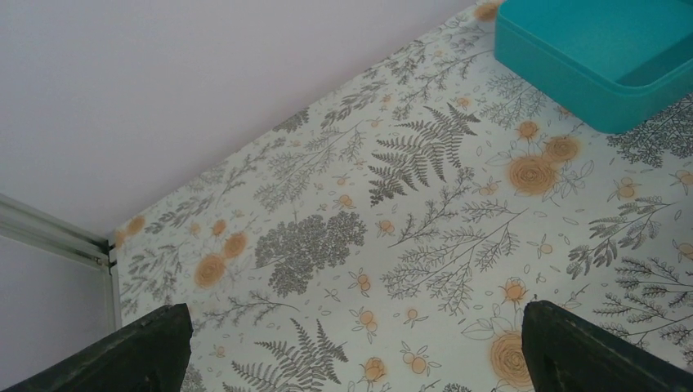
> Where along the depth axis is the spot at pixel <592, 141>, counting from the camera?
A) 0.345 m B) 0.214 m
A) 0.345 m
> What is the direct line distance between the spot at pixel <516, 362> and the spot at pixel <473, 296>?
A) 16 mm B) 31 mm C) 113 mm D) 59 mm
D) 59 mm
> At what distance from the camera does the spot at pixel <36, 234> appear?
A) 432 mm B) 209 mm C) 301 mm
A) 432 mm
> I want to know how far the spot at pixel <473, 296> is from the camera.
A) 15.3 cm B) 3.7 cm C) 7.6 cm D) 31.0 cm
D) 31.0 cm
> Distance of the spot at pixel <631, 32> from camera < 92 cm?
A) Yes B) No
A) Yes
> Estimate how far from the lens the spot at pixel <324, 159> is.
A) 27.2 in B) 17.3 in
B) 17.3 in
